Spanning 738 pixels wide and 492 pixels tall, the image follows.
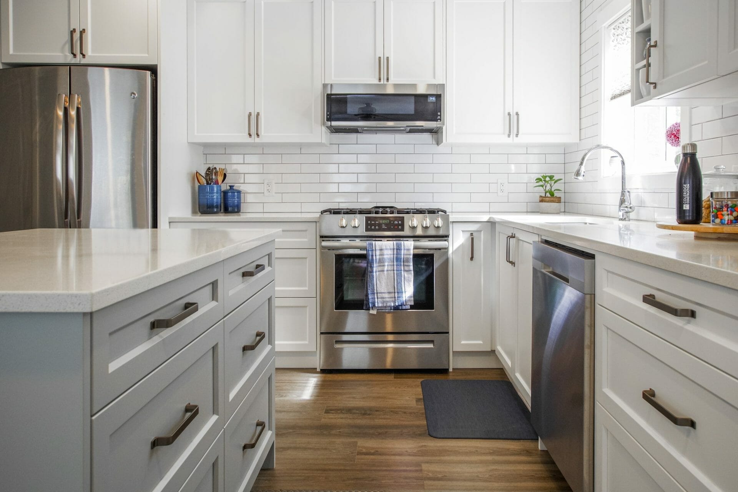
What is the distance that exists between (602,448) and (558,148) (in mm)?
2594

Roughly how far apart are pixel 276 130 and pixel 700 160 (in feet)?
7.82

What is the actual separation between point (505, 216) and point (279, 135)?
1.56m

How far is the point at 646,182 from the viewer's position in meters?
2.51

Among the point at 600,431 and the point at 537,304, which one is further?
the point at 537,304

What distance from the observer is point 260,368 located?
1676mm

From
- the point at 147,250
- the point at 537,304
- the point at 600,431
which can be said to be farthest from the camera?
the point at 537,304

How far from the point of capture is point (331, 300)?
3.04 meters

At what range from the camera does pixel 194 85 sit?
10.7 feet

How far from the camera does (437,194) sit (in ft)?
11.7

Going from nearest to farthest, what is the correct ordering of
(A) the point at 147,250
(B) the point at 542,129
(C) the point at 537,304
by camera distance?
(A) the point at 147,250 < (C) the point at 537,304 < (B) the point at 542,129

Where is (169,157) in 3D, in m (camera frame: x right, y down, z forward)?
(-1.23, -0.55, 3.03)

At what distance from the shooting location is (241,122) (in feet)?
10.8

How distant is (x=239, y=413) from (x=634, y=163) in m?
2.49

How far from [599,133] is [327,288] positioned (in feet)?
6.31

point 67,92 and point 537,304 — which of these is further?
point 67,92

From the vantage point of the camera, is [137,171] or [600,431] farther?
[137,171]

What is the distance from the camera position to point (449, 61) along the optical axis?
323 centimetres

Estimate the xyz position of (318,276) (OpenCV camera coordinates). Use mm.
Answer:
(-314, 189, 3070)

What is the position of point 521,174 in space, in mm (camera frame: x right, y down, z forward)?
(1115, -526, 3594)

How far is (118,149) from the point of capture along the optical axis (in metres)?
2.85

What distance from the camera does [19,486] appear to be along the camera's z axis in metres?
0.67

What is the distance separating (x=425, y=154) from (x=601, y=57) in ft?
4.10
